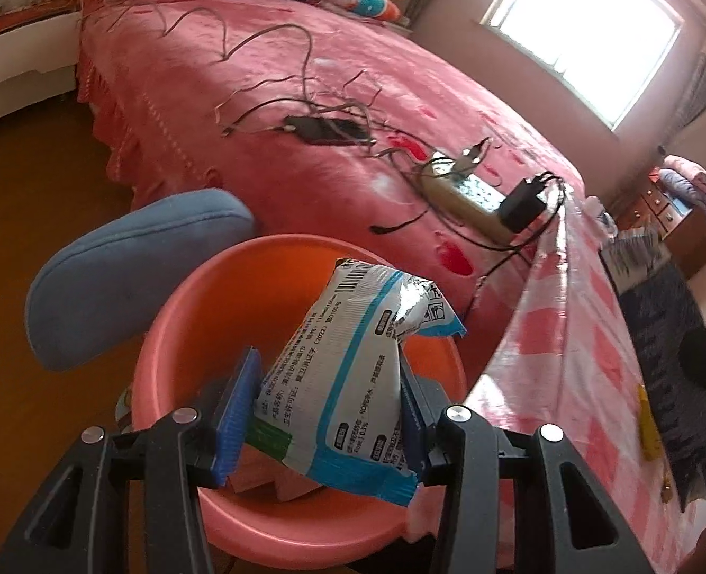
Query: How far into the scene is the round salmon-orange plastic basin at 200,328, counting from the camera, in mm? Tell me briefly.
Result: The round salmon-orange plastic basin at 200,328 lies at roughly 190 millimetres from the camera.
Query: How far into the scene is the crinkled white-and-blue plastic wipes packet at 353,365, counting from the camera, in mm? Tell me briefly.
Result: The crinkled white-and-blue plastic wipes packet at 353,365 lies at roughly 97 millimetres from the camera.
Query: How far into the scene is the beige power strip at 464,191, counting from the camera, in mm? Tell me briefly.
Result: The beige power strip at 464,191 lies at roughly 421 millimetres from the camera.
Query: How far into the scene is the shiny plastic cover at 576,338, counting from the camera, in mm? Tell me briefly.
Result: The shiny plastic cover at 576,338 lies at roughly 203 millimetres from the camera.
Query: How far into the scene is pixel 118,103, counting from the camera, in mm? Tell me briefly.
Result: Pixel 118,103 lies at roughly 476 millimetres from the camera.
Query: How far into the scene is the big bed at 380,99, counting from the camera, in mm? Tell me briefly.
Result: The big bed at 380,99 lies at roughly 598 millimetres from the camera.
